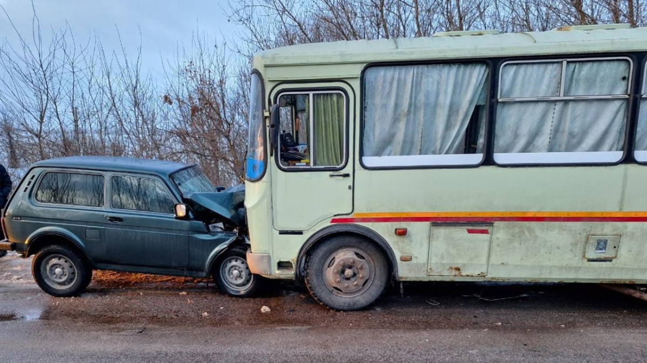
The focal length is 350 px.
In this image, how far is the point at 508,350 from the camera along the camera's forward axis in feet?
10.6

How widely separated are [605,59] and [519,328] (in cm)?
288

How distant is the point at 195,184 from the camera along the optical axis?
519cm

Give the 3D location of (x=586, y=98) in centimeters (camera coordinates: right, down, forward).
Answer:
(270, -85, 360)

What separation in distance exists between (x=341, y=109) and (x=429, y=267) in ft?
6.62

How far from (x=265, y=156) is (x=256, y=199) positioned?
19.5 inches

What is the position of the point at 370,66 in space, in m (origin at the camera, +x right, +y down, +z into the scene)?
(0.50, -1.24, 3.77)

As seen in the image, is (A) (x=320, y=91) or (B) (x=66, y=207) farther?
(B) (x=66, y=207)

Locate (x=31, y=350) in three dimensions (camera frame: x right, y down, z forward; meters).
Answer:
(-2.80, 1.62, 3.36)

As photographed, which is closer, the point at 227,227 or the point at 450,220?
the point at 450,220

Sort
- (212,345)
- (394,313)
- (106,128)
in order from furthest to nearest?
1. (106,128)
2. (394,313)
3. (212,345)

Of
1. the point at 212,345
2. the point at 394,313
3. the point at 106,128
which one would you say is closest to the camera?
the point at 212,345

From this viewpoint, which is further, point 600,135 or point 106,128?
point 106,128

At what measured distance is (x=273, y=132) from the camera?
385 cm

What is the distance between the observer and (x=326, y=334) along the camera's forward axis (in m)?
3.57

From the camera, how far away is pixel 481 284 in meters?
4.96

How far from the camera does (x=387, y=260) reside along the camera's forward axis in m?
4.03

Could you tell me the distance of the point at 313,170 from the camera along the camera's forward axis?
3910mm

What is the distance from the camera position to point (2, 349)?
3.39 meters

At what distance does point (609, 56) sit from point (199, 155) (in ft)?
32.8

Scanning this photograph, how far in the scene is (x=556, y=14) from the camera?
9375 millimetres

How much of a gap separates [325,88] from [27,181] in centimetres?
413

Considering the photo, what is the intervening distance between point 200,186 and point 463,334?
4.00 m
